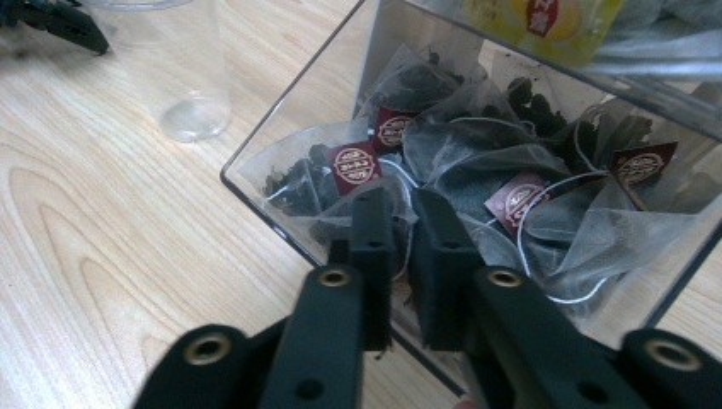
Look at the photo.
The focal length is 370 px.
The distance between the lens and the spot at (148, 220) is 0.209 m.
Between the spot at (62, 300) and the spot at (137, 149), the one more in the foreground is the spot at (62, 300).
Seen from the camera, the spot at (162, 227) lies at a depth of 0.206 m.
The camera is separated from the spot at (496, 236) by 0.122 m.
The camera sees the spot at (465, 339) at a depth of 0.074 m.
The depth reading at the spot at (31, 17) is 0.248 m.
